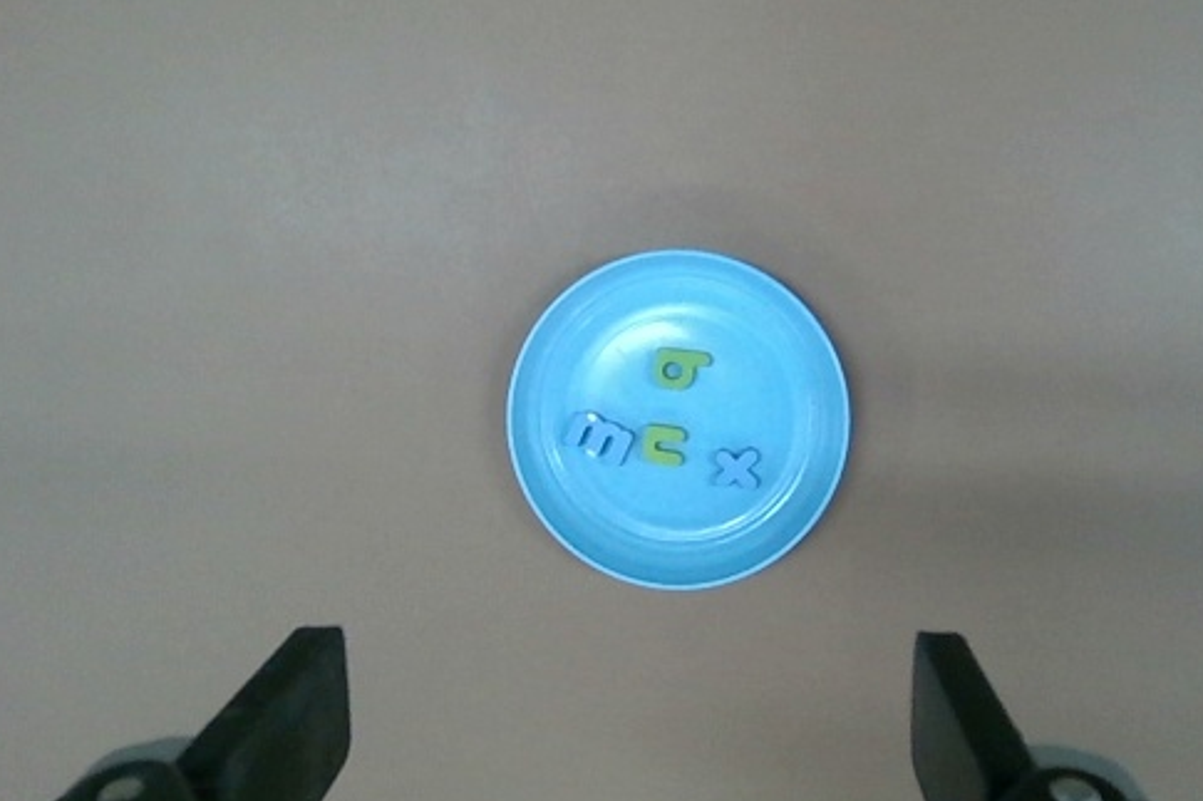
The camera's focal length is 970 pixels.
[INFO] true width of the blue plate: 8 inches
